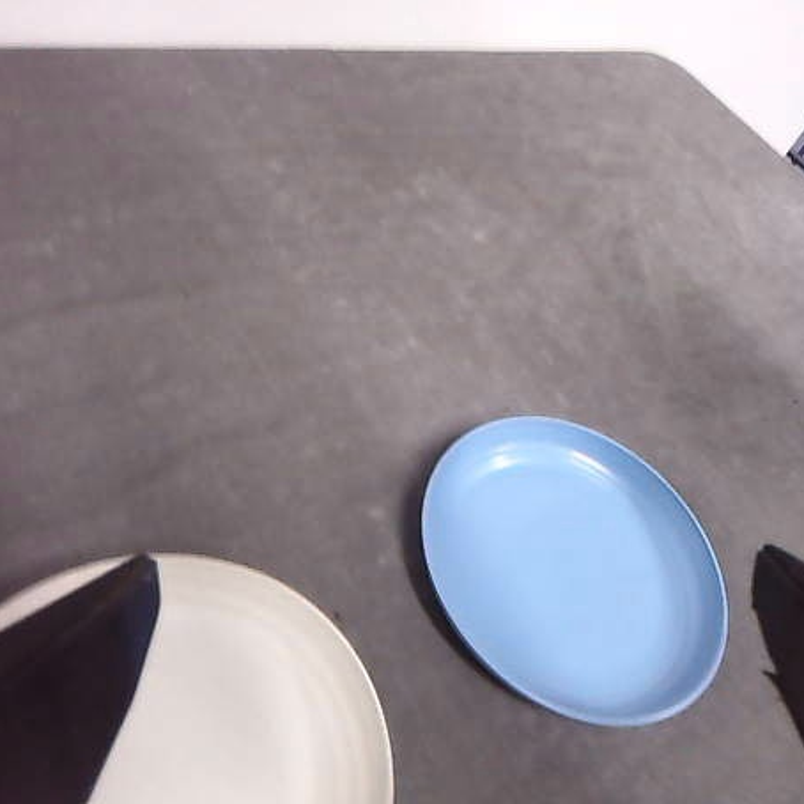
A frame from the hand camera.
Input: Suppose two copies of the blue plate seen at (578, 578) slid sideways at the same speed in opposite directions. Which way, right or left, is the one that exits the photo last going?
Output: Left
Input: Would the white plate seen at (255, 705) mostly fit inside a crop of the image's left half?
Output: Yes
